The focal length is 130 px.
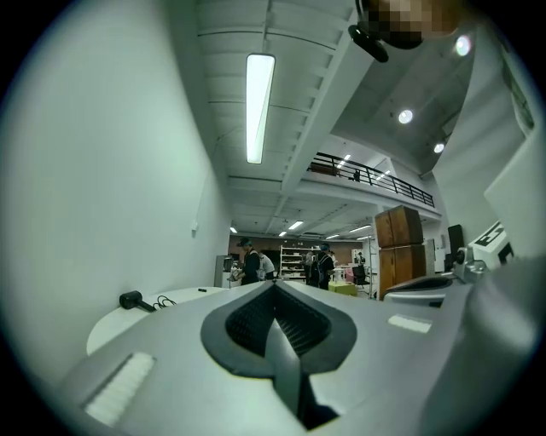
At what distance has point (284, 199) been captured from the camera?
3114mm

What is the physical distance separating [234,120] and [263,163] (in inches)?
35.26

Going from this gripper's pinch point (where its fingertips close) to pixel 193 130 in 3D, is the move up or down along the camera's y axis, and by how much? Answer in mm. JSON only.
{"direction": "up", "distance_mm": 837}

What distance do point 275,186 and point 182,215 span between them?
1948 millimetres

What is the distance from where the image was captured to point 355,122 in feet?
9.721

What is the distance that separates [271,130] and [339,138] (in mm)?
3027

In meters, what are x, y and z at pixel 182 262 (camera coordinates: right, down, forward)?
(-0.817, 0.410, 1.002)

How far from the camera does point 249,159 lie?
149.1cm

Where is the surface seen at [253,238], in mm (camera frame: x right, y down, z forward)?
(-843, 944, 5693)

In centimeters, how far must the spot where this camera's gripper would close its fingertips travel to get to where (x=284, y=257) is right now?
570.6

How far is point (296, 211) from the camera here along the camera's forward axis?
427.7 cm

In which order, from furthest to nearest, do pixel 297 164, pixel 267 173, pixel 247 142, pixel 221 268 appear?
1. pixel 267 173
2. pixel 221 268
3. pixel 297 164
4. pixel 247 142

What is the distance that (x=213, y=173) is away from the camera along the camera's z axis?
164.6 centimetres

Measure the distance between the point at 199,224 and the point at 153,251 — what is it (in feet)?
2.400

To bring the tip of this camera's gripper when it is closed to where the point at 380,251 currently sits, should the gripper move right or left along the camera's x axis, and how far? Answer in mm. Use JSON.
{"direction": "right", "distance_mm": 471}

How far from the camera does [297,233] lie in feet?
17.386

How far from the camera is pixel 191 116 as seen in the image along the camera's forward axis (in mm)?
817

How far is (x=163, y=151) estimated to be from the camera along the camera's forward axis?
0.623m

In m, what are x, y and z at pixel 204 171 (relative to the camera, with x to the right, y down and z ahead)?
(-0.780, -0.533, 1.327)

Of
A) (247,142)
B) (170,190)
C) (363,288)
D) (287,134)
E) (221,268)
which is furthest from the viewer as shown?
(363,288)

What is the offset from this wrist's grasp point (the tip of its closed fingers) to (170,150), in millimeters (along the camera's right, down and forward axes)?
(-716, -523, 580)

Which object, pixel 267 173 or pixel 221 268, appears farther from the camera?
pixel 267 173

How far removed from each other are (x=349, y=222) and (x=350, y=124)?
3507 millimetres

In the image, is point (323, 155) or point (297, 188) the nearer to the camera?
point (297, 188)

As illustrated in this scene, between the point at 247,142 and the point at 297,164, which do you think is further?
the point at 297,164

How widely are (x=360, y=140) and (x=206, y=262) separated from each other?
17.283ft

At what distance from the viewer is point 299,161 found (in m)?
1.669
